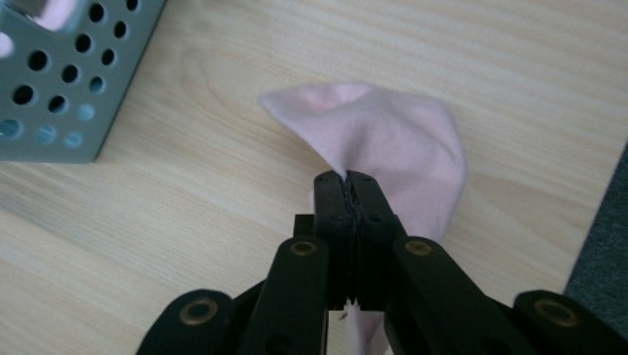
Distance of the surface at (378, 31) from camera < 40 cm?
yep

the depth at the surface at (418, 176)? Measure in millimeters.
144 mm

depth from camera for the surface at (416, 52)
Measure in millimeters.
165 mm

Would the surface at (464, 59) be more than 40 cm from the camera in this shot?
nope

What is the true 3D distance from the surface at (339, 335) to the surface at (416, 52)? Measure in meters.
0.150 m

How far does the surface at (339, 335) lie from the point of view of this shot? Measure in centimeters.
16.3 cm

